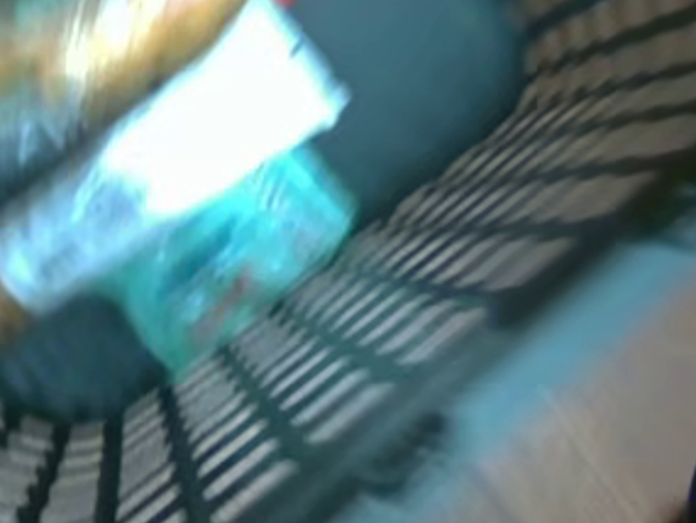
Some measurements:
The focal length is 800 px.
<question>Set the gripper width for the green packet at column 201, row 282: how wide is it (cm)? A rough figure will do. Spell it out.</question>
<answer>Six centimetres.</answer>
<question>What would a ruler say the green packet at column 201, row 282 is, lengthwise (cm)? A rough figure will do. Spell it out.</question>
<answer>Thirteen centimetres.</answer>
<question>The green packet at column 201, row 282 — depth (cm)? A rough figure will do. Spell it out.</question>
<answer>Forty-one centimetres.</answer>
